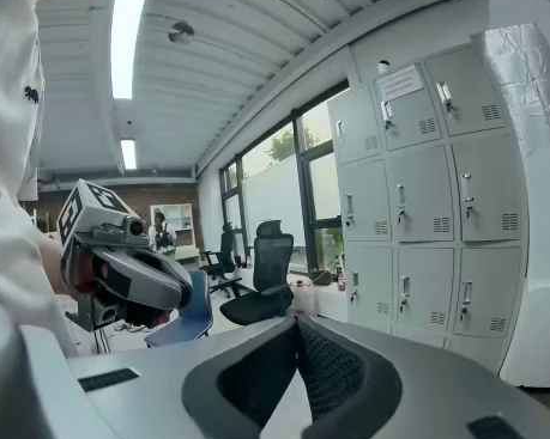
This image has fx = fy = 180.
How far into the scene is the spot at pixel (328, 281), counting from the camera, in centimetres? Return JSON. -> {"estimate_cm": 187}
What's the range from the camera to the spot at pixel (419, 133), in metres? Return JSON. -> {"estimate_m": 0.64}
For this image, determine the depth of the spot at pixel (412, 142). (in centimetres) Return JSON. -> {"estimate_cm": 67}
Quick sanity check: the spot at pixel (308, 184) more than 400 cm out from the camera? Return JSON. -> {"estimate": false}
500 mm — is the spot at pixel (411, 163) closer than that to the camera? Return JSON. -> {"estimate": false}
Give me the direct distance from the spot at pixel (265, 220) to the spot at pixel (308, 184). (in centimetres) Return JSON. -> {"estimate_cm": 116}
